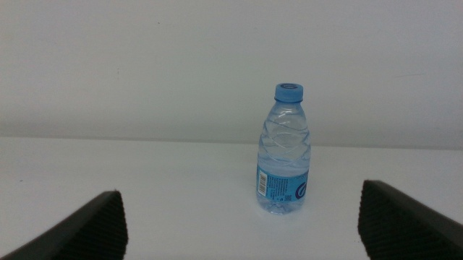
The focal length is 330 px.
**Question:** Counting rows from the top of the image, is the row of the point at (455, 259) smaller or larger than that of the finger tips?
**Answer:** larger

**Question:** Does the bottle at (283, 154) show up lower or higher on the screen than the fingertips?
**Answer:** higher

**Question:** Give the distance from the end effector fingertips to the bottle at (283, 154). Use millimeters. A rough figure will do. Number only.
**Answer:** 258

